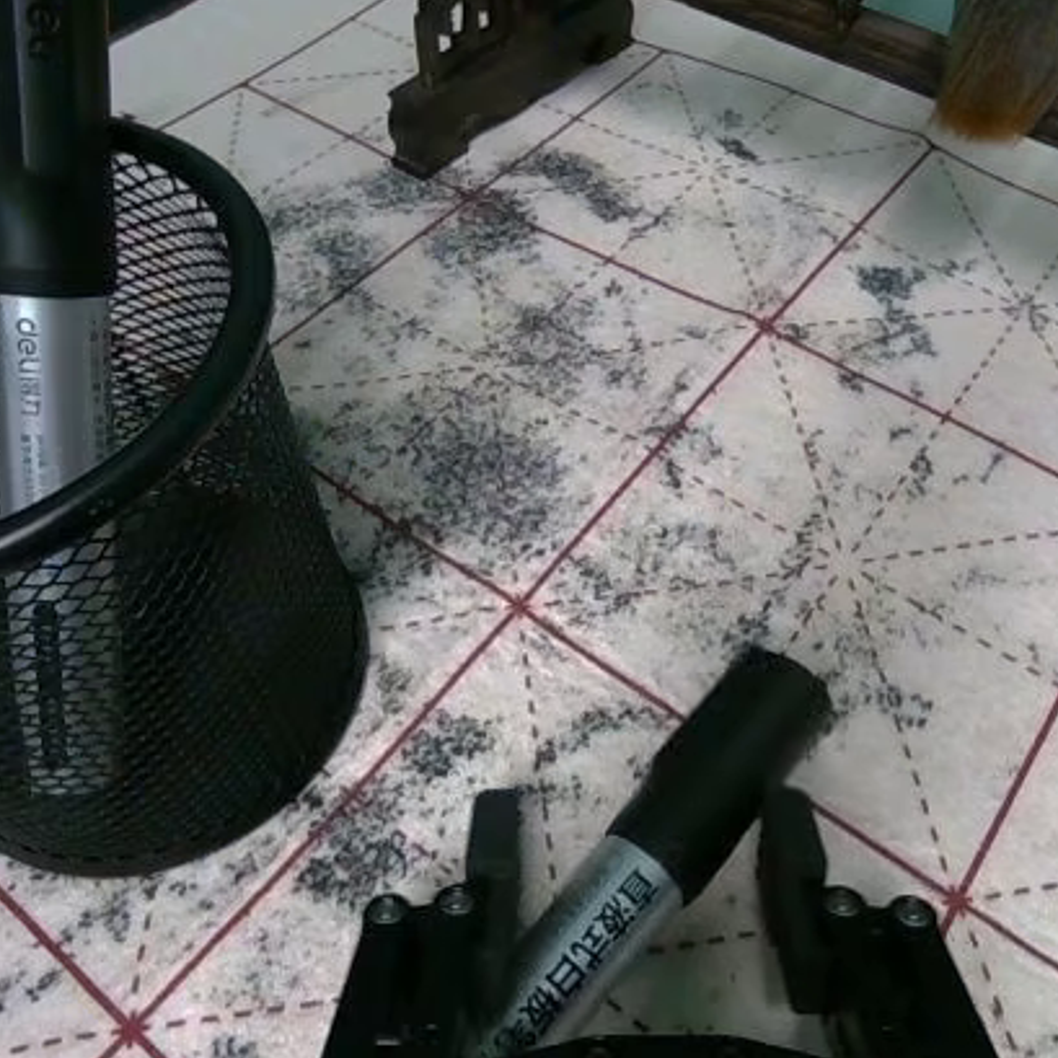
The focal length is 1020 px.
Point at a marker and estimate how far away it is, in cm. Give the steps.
Pixel: (746, 733)
Endpoints: (602, 838), (690, 902)
Apparent size = √((690 − 602)² + (902 − 838)²) = 109 px
Real size ≈ 1.8 cm
Depth = focal length × real size ÷ apparent size = 1020 × 1.8 ÷ 109 = 16.8 cm
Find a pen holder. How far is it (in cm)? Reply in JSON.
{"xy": [195, 565], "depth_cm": 13.5}
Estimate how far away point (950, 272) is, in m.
0.273
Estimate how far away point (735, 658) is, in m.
0.206
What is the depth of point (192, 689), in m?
0.149
